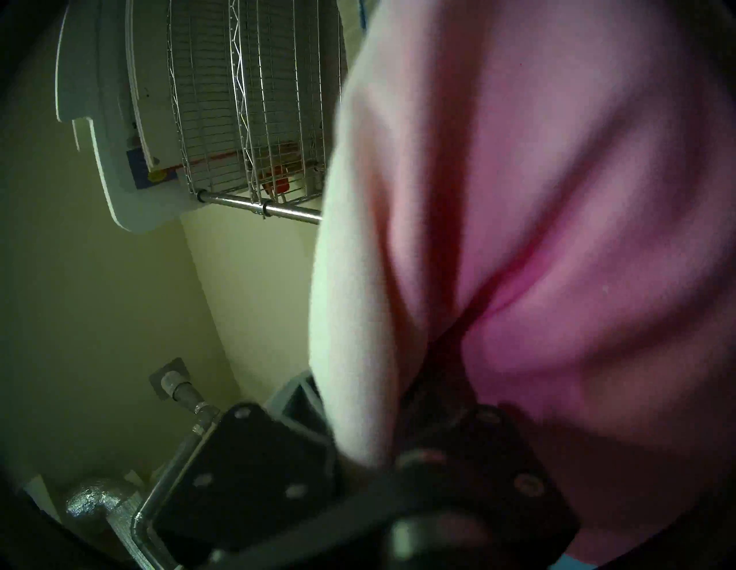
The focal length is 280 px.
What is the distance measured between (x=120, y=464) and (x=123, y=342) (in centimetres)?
101.6

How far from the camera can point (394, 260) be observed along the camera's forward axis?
8.4 cm

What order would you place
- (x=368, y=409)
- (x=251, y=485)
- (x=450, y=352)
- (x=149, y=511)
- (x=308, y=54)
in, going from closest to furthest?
(x=251, y=485) → (x=368, y=409) → (x=450, y=352) → (x=308, y=54) → (x=149, y=511)

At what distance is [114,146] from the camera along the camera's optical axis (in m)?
0.496

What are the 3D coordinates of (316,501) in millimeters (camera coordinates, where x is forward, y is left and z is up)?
(52, 10, -45)

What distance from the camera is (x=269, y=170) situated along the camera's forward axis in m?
0.839

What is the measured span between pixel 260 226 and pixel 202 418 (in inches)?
52.98

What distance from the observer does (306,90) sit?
30.49 inches

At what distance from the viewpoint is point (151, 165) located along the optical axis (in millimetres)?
542

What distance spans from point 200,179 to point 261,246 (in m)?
0.812

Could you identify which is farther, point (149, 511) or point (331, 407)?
point (149, 511)

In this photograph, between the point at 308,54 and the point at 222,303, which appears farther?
the point at 222,303

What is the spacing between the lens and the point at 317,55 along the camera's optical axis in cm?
71.0

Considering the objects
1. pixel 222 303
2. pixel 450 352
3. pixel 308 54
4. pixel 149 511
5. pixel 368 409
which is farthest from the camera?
pixel 222 303

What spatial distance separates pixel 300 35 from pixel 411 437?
3.101 feet

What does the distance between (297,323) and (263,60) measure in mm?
1256

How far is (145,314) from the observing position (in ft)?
5.578

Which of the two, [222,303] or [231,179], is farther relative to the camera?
[222,303]

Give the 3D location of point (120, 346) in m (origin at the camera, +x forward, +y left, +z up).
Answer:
(1.583, 1.598, -0.415)

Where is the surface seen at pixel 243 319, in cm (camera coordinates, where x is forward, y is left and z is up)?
(190.7, 85.0, -25.0)

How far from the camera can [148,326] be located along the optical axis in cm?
173.8

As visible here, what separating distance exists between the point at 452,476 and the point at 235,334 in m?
2.314

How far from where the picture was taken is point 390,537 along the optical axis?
0.145 feet
